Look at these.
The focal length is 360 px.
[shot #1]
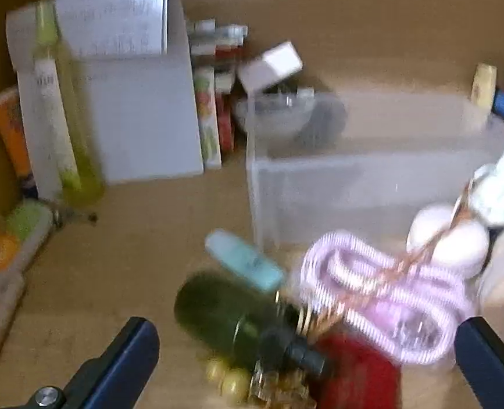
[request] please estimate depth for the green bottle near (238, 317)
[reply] roughly 17.0 cm
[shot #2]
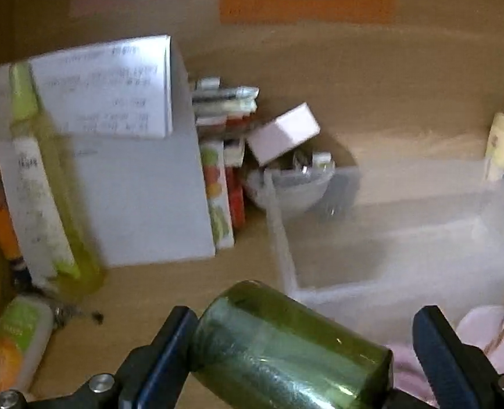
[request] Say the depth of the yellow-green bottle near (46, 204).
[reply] roughly 27.0 cm
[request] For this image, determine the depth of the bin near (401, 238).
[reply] roughly 34.8 cm
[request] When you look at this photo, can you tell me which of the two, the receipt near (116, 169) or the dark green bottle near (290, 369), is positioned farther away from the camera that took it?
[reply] the receipt
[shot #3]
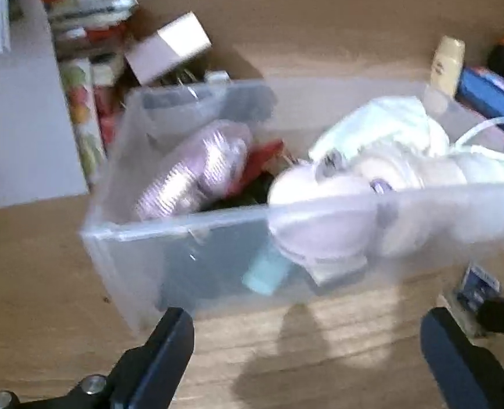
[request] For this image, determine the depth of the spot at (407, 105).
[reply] roughly 26.8 cm
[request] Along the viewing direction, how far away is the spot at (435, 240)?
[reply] roughly 18.3 cm
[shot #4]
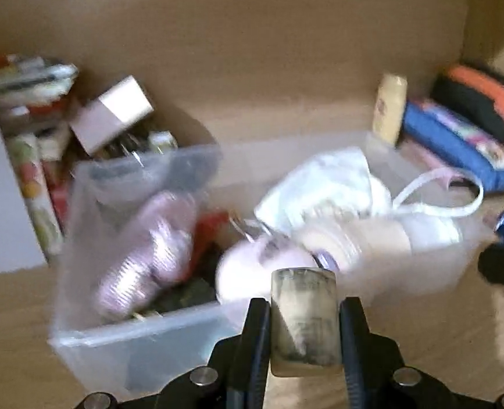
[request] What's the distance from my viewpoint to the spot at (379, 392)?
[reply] roughly 7.0 cm
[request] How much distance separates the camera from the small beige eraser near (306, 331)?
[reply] roughly 10.9 cm
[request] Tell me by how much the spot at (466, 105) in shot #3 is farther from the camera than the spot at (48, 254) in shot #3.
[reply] roughly 15.6 cm
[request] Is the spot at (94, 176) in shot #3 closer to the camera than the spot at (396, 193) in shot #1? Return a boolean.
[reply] false
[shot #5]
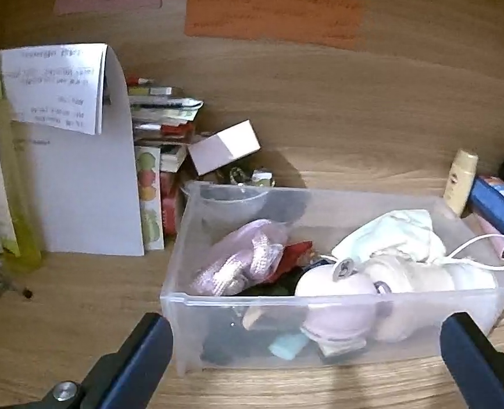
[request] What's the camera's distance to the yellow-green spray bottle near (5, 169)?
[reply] roughly 27.8 cm
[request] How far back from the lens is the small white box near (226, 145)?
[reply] roughly 37.3 cm
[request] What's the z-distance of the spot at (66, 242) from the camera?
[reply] roughly 35.3 cm
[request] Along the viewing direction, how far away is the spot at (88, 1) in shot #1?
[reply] roughly 26.8 cm
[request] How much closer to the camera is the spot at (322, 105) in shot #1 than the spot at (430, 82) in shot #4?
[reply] 8.7 cm
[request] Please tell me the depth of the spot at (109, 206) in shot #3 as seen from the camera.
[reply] roughly 15.9 cm
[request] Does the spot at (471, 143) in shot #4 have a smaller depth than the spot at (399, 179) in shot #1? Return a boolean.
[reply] false
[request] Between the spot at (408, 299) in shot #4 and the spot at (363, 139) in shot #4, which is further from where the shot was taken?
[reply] the spot at (363, 139) in shot #4
